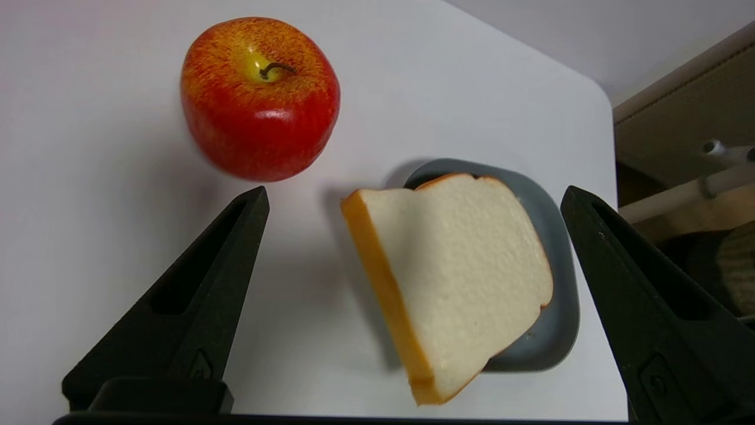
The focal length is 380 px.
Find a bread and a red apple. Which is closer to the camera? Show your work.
Bread: at (452, 254), depth ≈ 21.2 cm
Red apple: at (261, 90), depth ≈ 17.6 cm
Compare the depths: 17.6 < 21.2
Answer: red apple
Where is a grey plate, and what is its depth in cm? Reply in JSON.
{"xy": [538, 350], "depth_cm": 24.0}
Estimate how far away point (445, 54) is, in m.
0.33
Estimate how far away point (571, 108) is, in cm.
36.8
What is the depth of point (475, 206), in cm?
23.8
